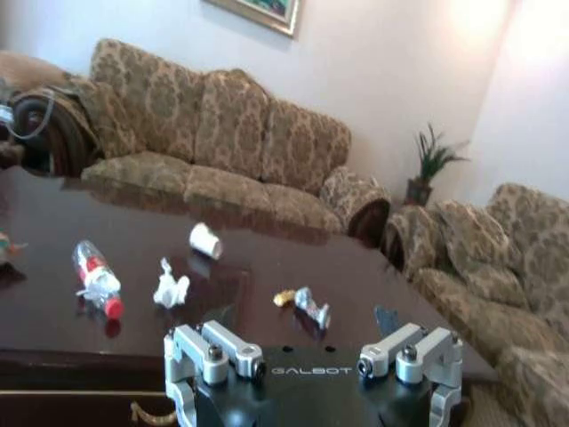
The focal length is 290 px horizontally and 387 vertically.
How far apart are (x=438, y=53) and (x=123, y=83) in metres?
2.92

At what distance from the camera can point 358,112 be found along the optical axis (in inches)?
113.83

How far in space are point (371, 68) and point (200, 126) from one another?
5.544 feet

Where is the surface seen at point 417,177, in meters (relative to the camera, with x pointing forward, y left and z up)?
(3.008, -1.355, 0.304)

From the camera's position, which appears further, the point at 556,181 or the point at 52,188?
the point at 556,181

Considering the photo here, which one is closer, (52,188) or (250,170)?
(52,188)

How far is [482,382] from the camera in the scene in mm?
945

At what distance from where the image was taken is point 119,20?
7.401ft

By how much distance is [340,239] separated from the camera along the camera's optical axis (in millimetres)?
1594

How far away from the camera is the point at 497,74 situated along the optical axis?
307.2 centimetres

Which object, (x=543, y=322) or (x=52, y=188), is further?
(x=543, y=322)

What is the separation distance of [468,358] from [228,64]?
2340mm

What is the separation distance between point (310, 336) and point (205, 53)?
7.280ft

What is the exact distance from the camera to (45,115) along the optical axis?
4.915ft

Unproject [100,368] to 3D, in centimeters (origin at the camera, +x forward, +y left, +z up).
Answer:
(59.0, 38.5, -23.6)

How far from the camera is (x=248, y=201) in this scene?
1857 mm

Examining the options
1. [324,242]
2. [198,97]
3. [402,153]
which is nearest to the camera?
[324,242]

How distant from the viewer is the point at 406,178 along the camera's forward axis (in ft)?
10.48

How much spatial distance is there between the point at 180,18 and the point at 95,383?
233.5 cm

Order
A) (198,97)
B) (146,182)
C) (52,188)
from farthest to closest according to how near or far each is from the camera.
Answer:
(198,97)
(146,182)
(52,188)

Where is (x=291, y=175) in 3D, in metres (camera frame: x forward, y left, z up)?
(2.472, -0.031, 0.261)

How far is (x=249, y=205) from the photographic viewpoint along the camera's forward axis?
6.020 ft

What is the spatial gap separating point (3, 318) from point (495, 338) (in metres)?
1.76
